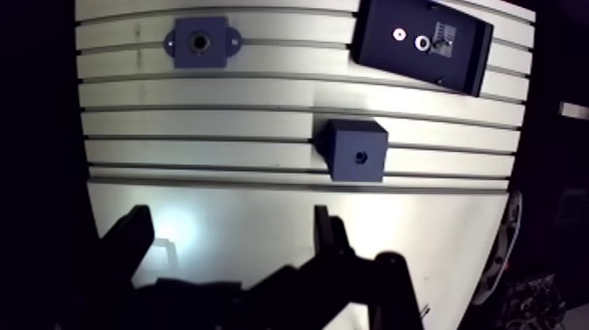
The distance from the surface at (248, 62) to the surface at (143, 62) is 16.8 cm.
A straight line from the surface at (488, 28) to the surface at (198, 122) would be 48.6 cm long.
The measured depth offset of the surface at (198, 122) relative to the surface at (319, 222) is 35.9 cm.
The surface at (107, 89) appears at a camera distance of 48.0 cm.
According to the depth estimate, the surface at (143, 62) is 46.7 cm from the camera.
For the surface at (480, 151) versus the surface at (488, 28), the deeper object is the surface at (480, 151).
